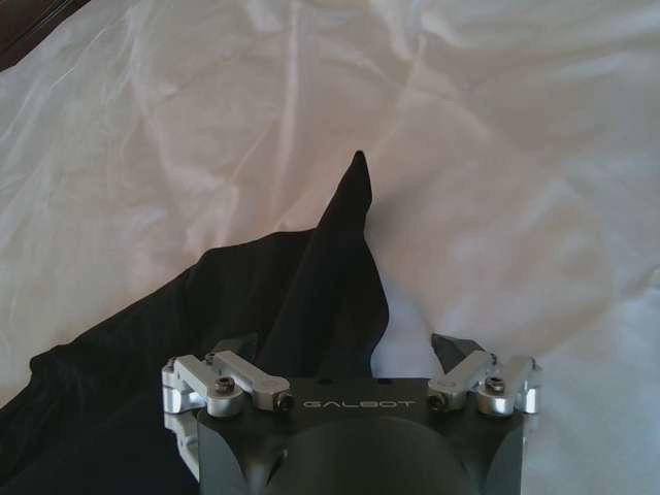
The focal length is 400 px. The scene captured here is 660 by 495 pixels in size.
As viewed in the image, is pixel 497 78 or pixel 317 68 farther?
pixel 317 68

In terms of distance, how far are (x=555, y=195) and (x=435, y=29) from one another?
22.6 centimetres

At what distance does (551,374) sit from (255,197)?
0.27 meters

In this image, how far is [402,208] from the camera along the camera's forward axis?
0.868 ft

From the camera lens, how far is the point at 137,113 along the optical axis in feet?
1.82

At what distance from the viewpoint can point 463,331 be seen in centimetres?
21.2

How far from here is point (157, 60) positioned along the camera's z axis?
61.7cm

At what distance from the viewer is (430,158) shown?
0.909 feet

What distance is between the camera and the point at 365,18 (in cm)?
43.7

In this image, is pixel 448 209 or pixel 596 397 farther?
pixel 448 209

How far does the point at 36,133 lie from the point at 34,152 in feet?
0.22

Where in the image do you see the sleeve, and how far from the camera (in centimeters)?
(335,279), 25.3 centimeters

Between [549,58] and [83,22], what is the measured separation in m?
1.14

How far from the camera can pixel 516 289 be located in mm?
208

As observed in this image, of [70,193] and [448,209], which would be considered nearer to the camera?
[448,209]

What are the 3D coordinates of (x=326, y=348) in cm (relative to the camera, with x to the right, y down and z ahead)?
(0.0, 6.0, 24.6)

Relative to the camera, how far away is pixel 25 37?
88.60 inches

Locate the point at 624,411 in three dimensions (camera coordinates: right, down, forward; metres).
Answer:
(0.124, 0.068, 0.167)
